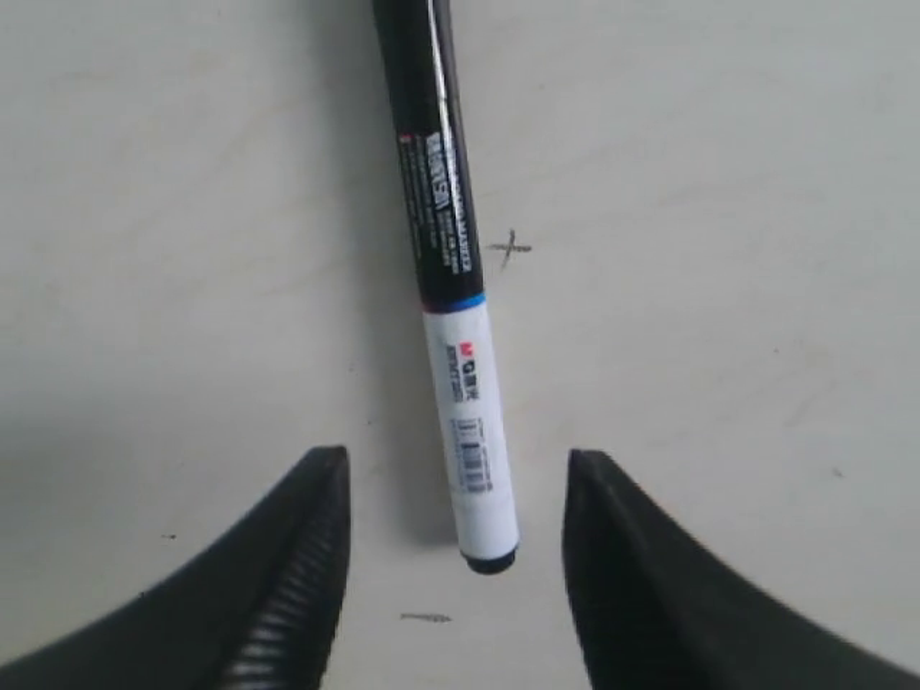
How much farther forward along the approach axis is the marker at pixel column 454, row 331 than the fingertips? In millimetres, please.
42 mm.

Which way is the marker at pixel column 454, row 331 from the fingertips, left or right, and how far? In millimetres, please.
2 mm left.

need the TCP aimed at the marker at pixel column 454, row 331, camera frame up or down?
Up.

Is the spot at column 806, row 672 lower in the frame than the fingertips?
Yes.

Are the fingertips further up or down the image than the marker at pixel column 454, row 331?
Down.

